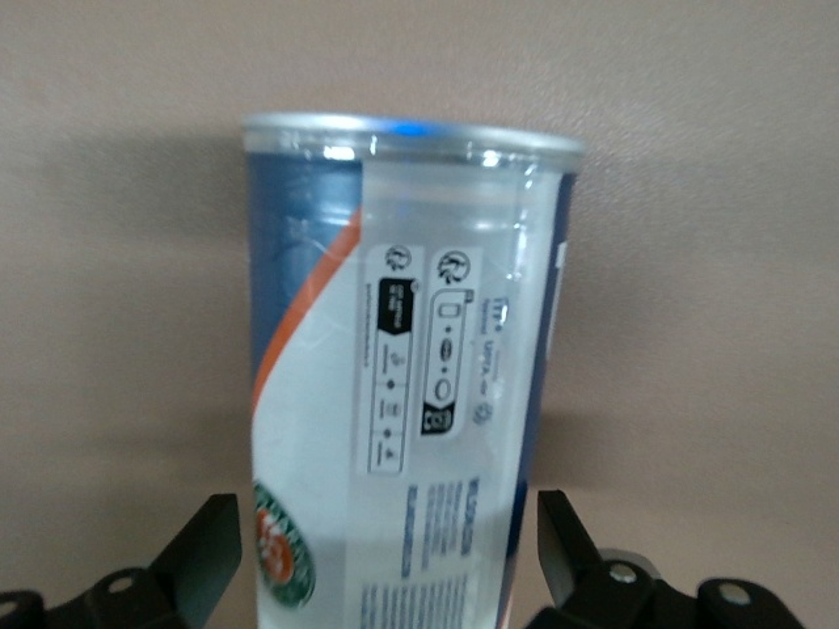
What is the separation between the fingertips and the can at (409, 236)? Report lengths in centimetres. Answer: Roughly 10 centimetres
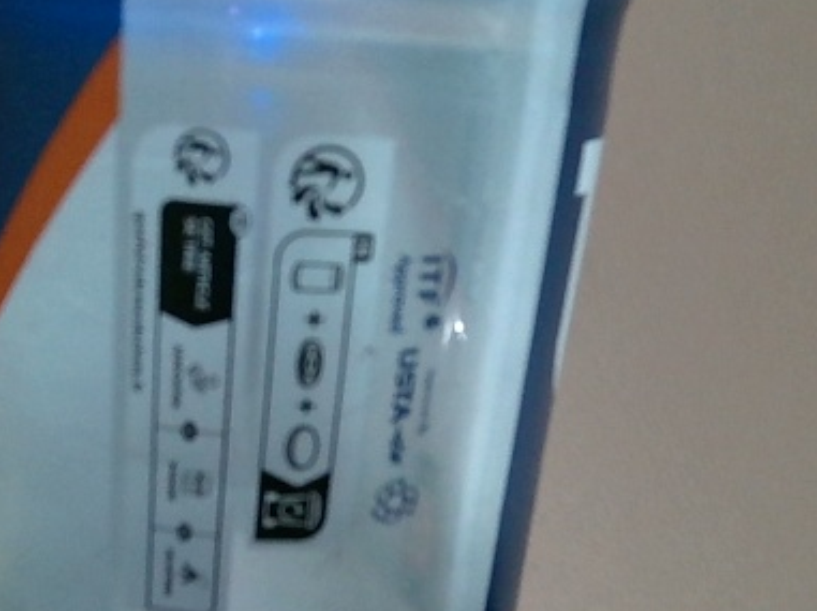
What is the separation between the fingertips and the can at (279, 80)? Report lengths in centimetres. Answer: Roughly 12 centimetres
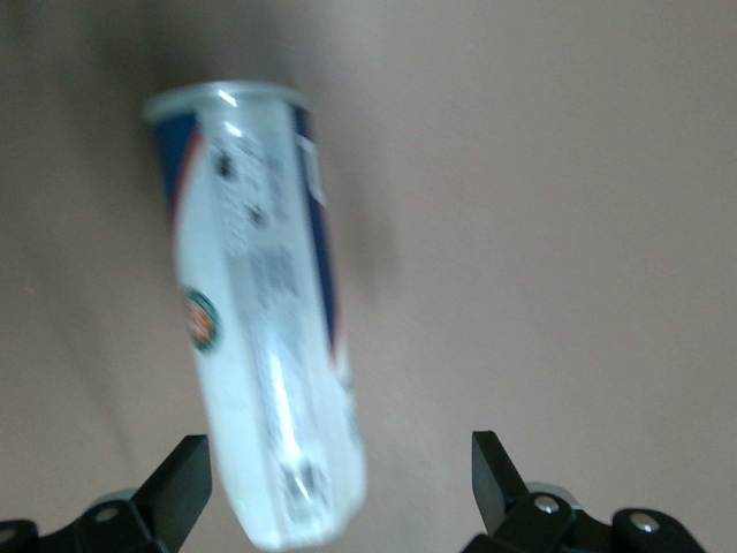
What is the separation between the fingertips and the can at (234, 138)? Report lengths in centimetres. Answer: Roughly 12 centimetres
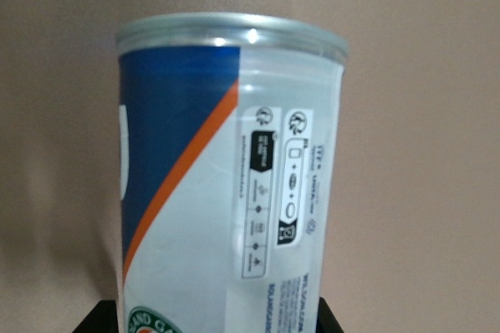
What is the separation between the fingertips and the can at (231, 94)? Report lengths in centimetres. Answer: Roughly 12 centimetres
